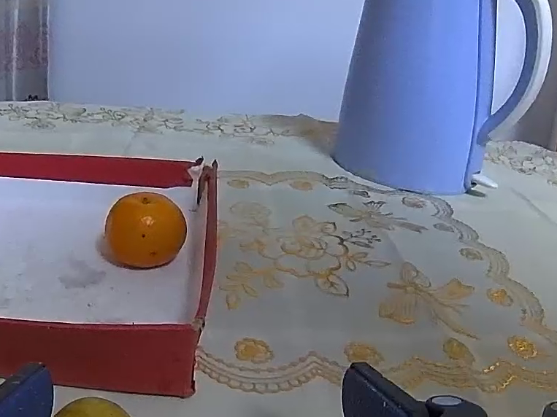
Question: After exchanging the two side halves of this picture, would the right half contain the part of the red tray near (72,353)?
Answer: yes

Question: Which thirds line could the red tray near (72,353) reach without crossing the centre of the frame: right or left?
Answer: left

